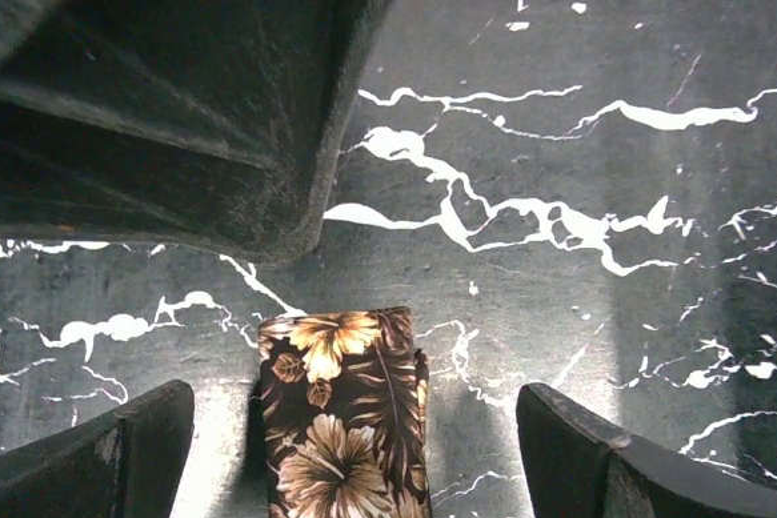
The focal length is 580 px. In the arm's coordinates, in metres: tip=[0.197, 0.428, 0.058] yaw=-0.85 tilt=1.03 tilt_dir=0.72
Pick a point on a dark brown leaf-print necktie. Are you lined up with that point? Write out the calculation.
Dark brown leaf-print necktie: pixel (344, 372)
Spot straight below the gripper: (351, 393)
Error right in the picture ≈ -0.002 m
Error up in the picture ≈ 0.006 m
Picture right, in the arm's axes = (cos(yaw), sin(yaw)) = (cos(-0.85), sin(-0.85)) = (0.660, -0.751)
Picture up, in the arm's axes = (-sin(yaw), cos(yaw)) = (0.751, 0.660)
Move = error right × picture right + error up × picture up = -0.002 × (0.660, -0.751) + 0.006 × (0.751, 0.660) = (0.003, 0.005) m
Target = tip + move = (0.197, 0.428) + (0.003, 0.005) = (0.200, 0.433) m
Distance to move = √(0.003² + 0.005²) = 0.006 m
Lined up (within 0.02 m)? 0.006 < 0.02, so yes
